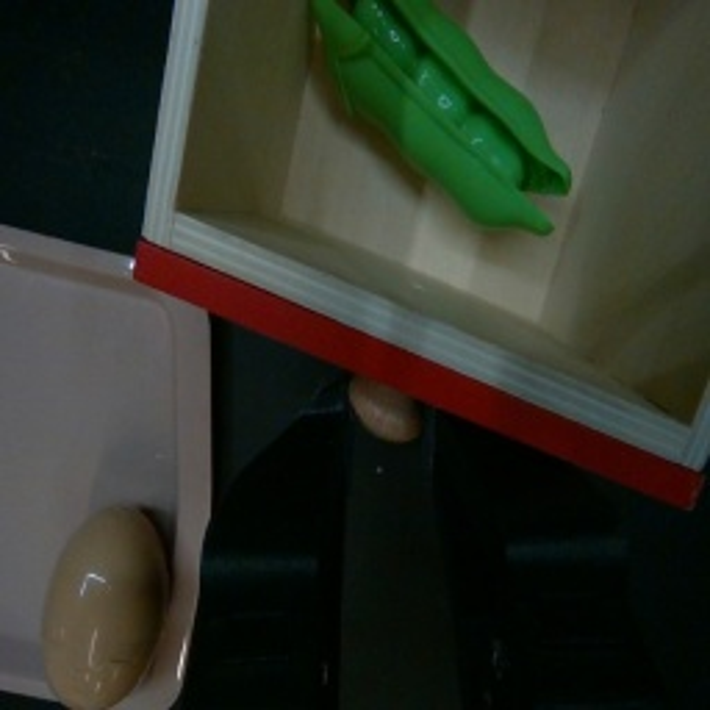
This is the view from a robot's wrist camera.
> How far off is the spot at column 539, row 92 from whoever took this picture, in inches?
Maybe 5.6in.
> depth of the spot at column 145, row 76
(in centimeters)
15.1cm, roughly.
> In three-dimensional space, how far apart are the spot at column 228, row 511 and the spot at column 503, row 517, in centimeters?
Roughly 4.7cm in a straight line.
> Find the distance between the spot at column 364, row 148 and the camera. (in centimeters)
Somewhere near 14.6cm.
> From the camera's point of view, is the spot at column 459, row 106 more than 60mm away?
yes
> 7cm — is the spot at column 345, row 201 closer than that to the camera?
no
